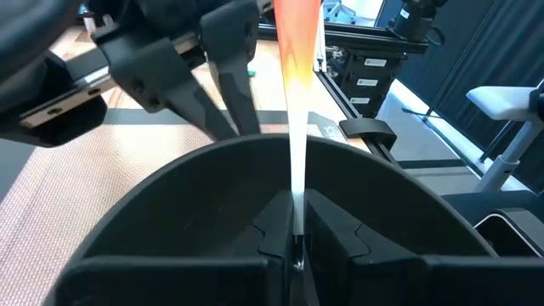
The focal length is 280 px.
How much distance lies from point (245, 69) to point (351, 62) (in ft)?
1.398

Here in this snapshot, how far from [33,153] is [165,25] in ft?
0.550

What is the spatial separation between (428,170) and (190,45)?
5.907 feet

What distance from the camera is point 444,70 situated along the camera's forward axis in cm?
201.7

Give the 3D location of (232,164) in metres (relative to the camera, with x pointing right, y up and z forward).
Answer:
(-0.022, -0.004, 0.149)

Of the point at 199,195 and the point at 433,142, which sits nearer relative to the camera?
the point at 199,195

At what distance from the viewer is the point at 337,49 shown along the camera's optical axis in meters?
0.517

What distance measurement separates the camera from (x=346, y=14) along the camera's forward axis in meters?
3.499

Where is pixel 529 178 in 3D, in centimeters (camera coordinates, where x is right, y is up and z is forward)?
(138.4, -12.2, 147.8)

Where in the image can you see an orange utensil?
[297,94]

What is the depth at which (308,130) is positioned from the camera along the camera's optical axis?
29.2cm

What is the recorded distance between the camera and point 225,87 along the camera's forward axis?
0.512 ft

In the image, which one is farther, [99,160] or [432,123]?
[432,123]

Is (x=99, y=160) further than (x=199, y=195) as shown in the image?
Yes

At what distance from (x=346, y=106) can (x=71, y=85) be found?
291 millimetres

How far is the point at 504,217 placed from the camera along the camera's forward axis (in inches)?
6.35

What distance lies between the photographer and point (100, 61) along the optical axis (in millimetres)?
134

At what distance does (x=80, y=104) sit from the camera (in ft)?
0.498
